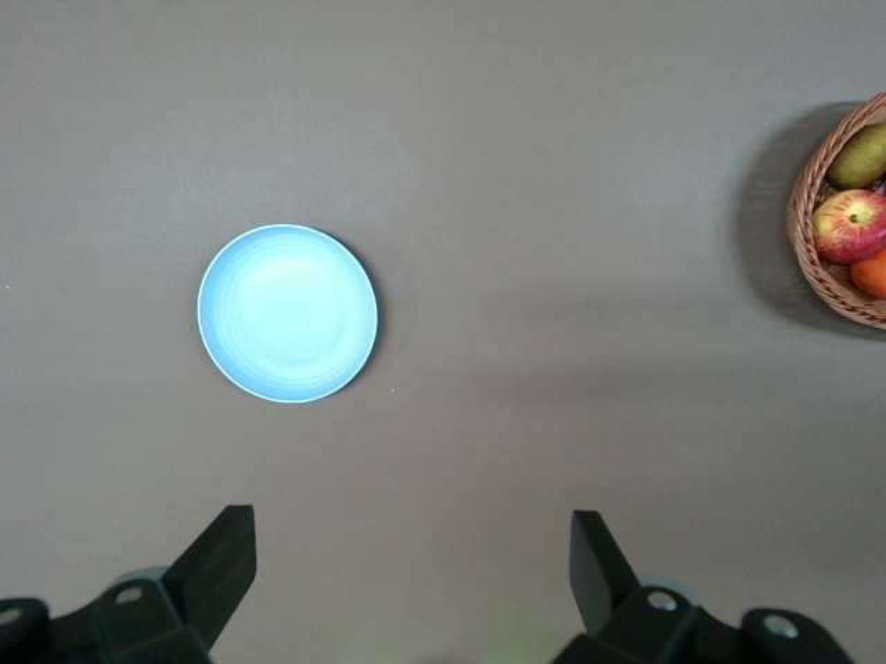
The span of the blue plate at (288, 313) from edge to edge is 20.1cm.
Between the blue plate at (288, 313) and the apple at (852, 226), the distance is 59.3cm.
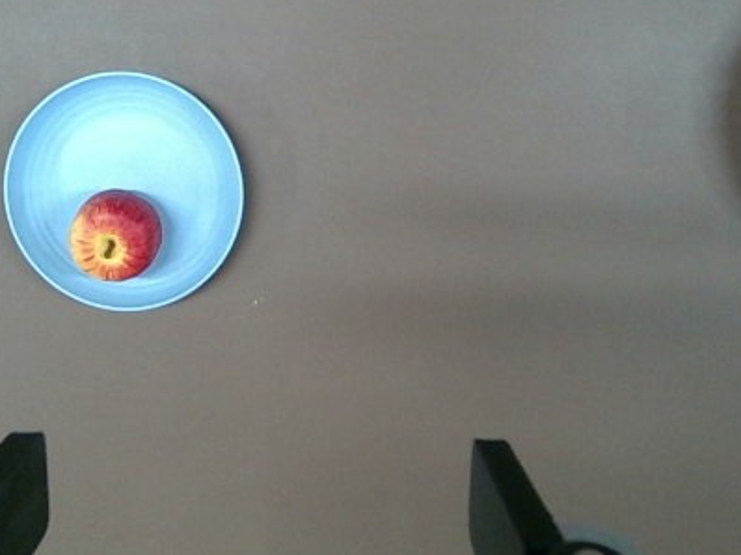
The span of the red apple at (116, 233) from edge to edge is 7.0cm.
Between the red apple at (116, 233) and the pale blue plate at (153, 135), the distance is 9.5cm.
